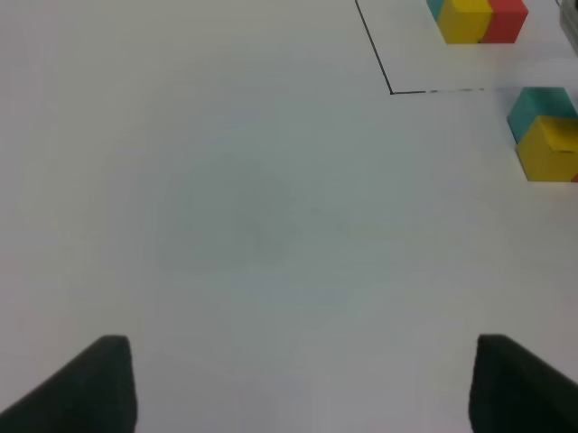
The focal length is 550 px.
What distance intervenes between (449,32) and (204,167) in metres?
0.30

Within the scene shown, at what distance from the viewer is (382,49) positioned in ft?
1.84

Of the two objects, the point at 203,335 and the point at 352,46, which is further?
the point at 352,46

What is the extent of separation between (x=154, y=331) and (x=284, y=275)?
0.10m

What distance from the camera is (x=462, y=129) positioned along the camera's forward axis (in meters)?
0.50

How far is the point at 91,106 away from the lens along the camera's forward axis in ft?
1.59

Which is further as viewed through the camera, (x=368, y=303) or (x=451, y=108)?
(x=451, y=108)

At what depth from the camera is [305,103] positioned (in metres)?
0.51

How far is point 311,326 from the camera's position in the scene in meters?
0.37

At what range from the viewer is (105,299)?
1.230 ft

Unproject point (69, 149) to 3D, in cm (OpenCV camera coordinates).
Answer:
(-17.9, -5.3, 45.4)

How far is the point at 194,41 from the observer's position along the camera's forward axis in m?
0.55

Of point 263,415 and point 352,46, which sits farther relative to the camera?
point 352,46

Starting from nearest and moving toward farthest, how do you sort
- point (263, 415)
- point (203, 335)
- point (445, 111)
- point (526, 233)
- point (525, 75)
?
point (263, 415) → point (203, 335) → point (526, 233) → point (445, 111) → point (525, 75)

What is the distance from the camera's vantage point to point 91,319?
0.37 m

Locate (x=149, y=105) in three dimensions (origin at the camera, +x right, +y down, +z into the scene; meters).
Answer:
(-0.123, -0.097, 0.492)

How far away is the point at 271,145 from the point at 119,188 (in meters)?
0.13

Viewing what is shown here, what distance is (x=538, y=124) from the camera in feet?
1.50

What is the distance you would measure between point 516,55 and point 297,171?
0.930ft

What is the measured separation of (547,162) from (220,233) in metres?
0.27

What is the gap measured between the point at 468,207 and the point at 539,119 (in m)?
0.10

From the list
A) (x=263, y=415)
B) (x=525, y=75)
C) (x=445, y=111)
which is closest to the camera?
(x=263, y=415)

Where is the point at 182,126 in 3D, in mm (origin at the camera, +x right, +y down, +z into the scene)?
(-91, -76, 479)
